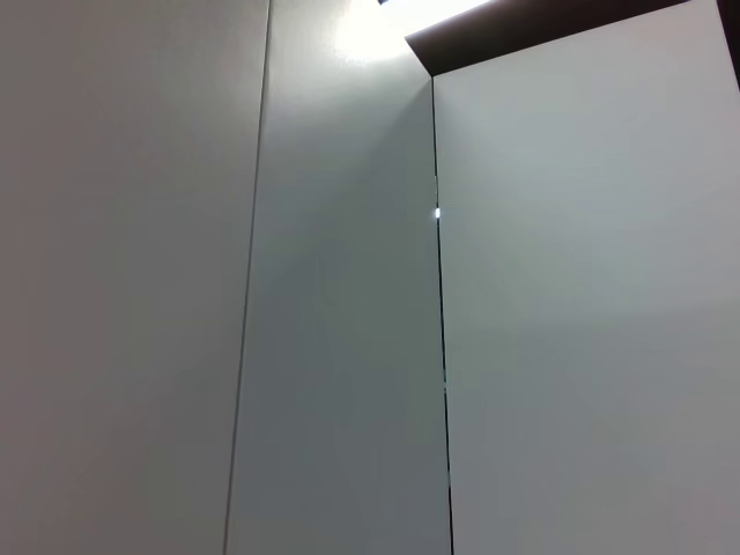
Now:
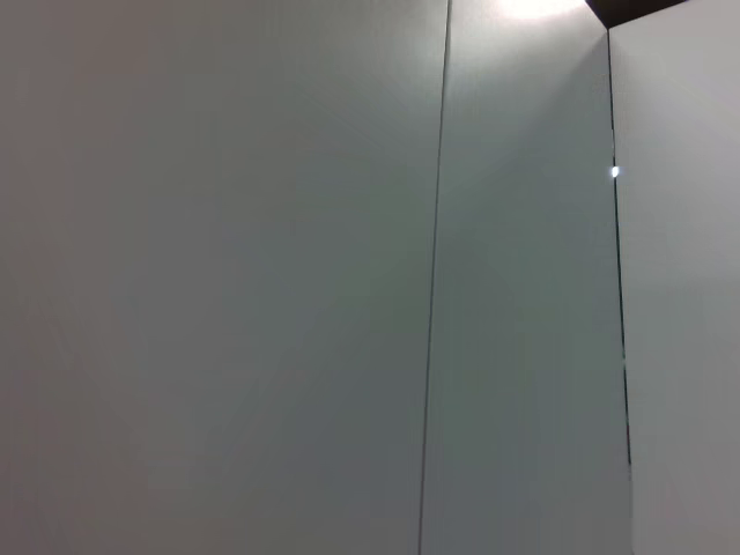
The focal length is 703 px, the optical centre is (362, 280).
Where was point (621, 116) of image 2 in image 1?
[444, 162]
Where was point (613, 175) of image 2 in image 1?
[436, 216]
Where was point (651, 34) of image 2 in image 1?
[472, 84]
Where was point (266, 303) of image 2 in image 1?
[26, 372]
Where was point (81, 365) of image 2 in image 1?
out of view
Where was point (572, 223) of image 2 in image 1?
[397, 268]
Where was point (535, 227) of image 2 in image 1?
[359, 272]
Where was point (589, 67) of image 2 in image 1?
[414, 113]
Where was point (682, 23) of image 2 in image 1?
[500, 76]
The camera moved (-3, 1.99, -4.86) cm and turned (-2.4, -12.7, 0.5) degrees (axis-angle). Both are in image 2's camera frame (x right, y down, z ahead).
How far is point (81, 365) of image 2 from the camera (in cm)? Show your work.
In image 1: out of view, so can't triangulate
Depth by eye ≈ 39.0 cm
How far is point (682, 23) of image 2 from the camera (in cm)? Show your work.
In image 1: (500, 76)
Lens distortion: small
Corrected for the turn = (500, 76) rotated by (2.4, 12.7, -0.5) degrees = (673, 25)
Disparity in x = 673 - 682 = -9 px, too small to triangulate
Depth by eye ≈ 104.9 cm
